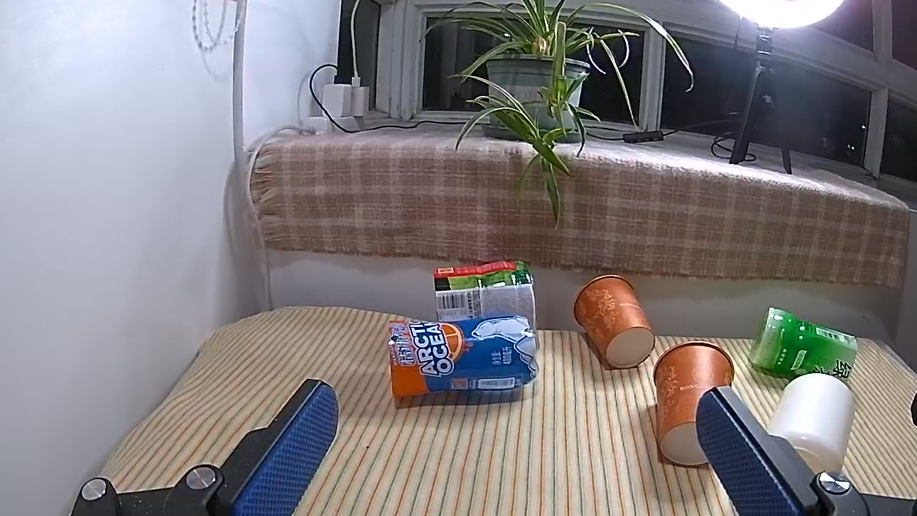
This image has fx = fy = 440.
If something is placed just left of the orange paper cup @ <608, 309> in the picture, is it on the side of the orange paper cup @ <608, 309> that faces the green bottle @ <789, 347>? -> no
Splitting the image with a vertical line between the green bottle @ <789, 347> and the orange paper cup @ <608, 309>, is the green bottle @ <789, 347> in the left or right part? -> right
